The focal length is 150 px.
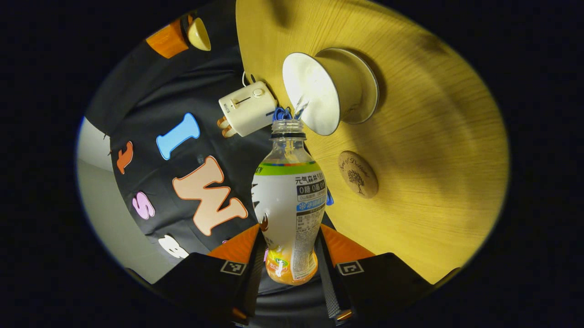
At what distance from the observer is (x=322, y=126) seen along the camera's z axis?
117 millimetres

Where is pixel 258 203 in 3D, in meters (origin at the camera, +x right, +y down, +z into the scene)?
(-0.023, 0.030, 0.098)

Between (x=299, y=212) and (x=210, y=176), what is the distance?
65.9 centimetres

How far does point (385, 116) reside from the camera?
0.105m

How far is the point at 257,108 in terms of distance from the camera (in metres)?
0.374

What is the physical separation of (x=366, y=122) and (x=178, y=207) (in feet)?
2.928

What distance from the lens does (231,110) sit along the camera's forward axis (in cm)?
35.8

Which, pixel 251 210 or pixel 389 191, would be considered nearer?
pixel 389 191

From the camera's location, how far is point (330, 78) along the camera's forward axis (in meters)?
0.071

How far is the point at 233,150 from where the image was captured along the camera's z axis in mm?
644

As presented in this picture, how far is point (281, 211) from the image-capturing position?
91 mm

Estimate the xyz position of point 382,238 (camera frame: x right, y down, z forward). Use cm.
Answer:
(20.1, 18.1, 24.1)

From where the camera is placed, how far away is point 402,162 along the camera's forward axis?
11.5 cm

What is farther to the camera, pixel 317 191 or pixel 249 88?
pixel 249 88

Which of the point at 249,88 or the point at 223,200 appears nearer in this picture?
the point at 249,88

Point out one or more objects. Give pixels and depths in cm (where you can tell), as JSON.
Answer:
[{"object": "teacup", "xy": [329, 92], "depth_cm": 8.2}, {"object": "worktop", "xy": [433, 150]}, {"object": "bottle", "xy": [289, 207], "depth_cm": 9.0}]

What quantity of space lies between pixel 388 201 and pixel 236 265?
0.202 meters

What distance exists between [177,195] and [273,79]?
0.768 metres
